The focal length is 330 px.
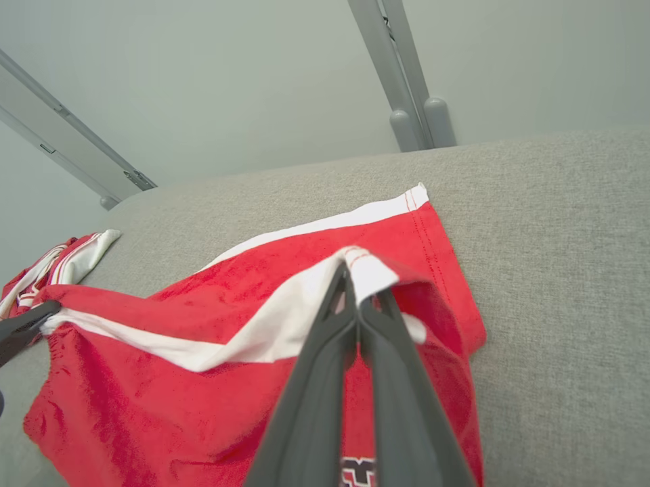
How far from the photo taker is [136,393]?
0.681 feet

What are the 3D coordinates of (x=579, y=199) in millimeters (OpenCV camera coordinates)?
(164, -28, 203)

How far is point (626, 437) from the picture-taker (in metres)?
0.126

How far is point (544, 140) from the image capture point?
0.843 ft

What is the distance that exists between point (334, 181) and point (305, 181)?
0.044 m

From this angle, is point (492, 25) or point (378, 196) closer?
point (378, 196)

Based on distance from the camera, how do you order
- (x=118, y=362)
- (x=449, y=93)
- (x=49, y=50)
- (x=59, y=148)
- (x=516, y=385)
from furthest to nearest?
(x=59, y=148)
(x=49, y=50)
(x=449, y=93)
(x=118, y=362)
(x=516, y=385)

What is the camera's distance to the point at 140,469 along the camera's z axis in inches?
7.34

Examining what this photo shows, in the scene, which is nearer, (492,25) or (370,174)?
(370,174)

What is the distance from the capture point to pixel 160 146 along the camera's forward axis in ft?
3.342

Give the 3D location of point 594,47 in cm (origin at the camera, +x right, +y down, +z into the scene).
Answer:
(36.0, -26.4, 41.3)

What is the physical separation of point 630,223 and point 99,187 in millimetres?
1325

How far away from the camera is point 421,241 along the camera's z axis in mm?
233

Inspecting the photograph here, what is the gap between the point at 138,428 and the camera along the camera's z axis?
0.199 meters

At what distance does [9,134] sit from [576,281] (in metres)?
1.310

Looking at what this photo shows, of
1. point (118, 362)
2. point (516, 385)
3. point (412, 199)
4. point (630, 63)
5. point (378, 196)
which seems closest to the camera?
point (516, 385)

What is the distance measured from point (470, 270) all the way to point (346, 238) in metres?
0.099

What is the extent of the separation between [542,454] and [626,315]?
0.260 ft

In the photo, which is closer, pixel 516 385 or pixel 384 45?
pixel 516 385

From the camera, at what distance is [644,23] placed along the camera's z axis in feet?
1.210

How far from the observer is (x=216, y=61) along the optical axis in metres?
0.679

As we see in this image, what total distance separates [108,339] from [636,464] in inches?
11.43

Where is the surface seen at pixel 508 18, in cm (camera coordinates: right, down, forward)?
(25.0, -30.6, 43.1)
